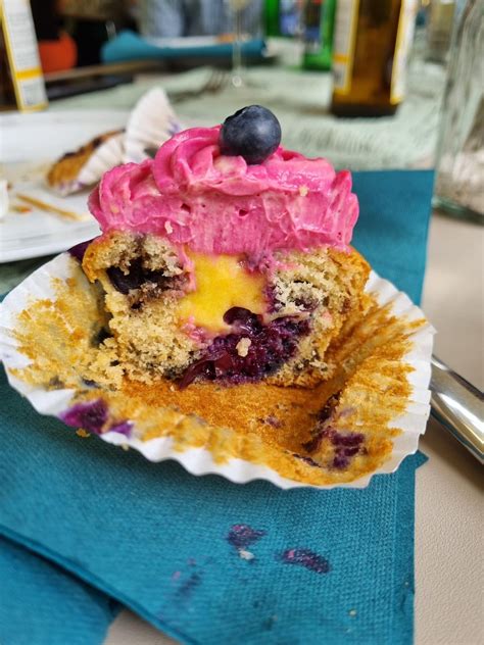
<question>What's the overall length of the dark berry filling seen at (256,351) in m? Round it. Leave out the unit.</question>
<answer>0.04</answer>
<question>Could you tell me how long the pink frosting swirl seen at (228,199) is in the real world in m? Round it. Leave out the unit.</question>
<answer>0.06</answer>
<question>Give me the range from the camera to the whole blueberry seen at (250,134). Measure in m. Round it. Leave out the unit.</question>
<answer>0.21</answer>
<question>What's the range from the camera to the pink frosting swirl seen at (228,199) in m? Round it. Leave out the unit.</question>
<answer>0.22</answer>
